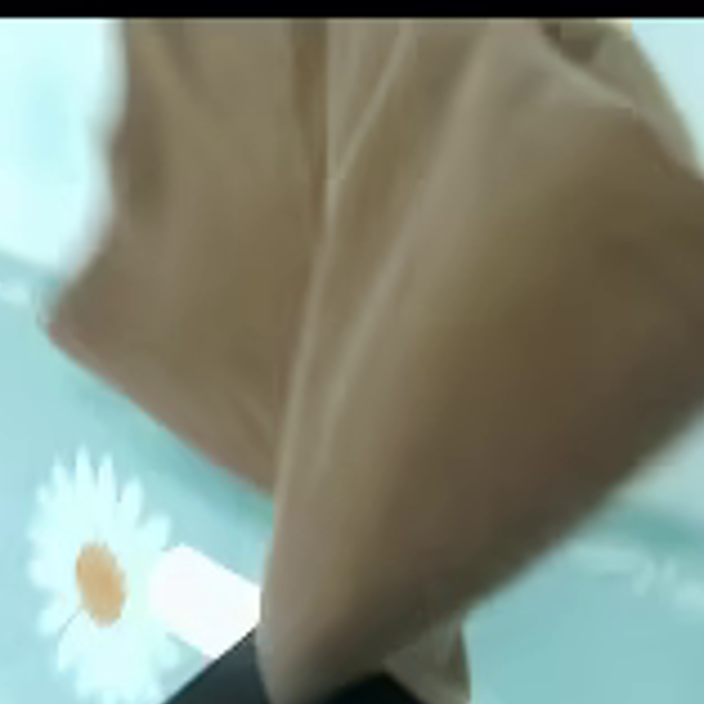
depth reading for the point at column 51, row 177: 46.4 centimeters
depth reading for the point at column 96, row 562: 47.9 centimeters
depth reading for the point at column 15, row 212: 48.7 centimeters
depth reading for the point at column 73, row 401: 47.6 centimeters
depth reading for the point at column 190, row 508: 43.0 centimeters
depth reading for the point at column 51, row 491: 49.9 centimeters
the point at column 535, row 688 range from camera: 32.7 centimeters
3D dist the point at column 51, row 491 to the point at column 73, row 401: 5.4 centimeters
